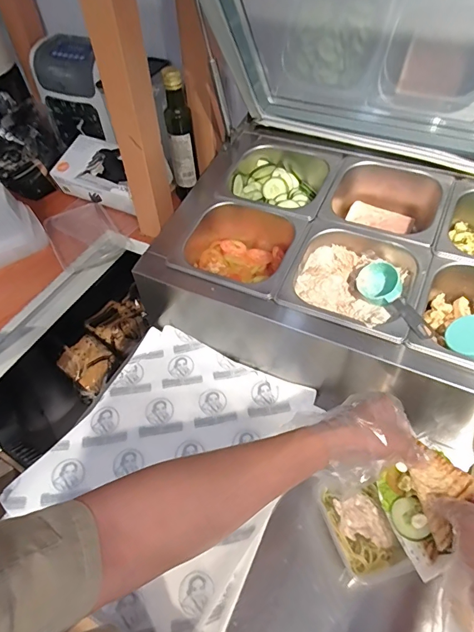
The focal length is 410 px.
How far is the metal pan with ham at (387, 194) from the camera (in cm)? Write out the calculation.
Opposite edges: (330, 189), (442, 213)
Real span: about 18.6 cm
Span in the image = sqrt((442 - 330)^2 + (213 - 189)^2) = 115 px
Distance from the camera = focal length * real span / span in the image = 410 * 18.6 / 115 = 66.3 cm
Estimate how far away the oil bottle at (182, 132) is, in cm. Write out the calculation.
Opposite edges: (167, 66), (185, 196)
Real span: about 24.0 cm
Span in the image = sqrt((185 - 167)^2 + (196 - 66)^2) = 131 px
Distance from the camera = focal length * real span / span in the image = 410 * 24.0 / 131 = 75.1 cm
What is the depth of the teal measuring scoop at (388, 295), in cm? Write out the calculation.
Opposite edges: (379, 260), (421, 339)
Real span: about 11.8 cm
Span in the image = sqrt((421 - 379)^2 + (339 - 260)^2) = 89 px
Distance from the camera = focal length * real span / span in the image = 410 * 11.8 / 89 = 54.4 cm
